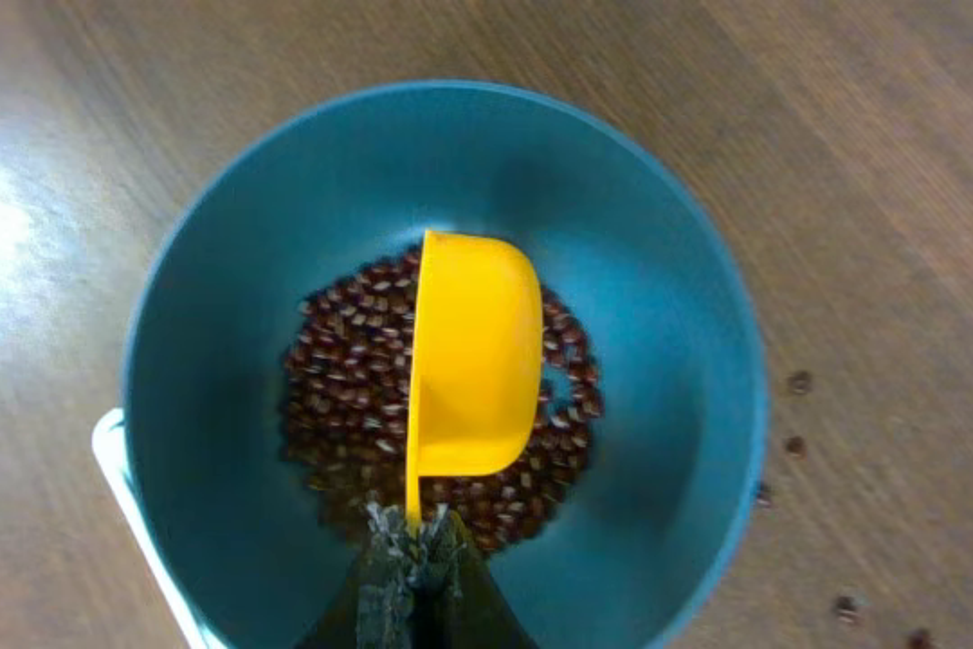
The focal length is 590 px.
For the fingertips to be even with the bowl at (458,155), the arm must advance 12 centimetres.
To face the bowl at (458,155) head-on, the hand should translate 1 centimetre to the right and 4 centimetres up.
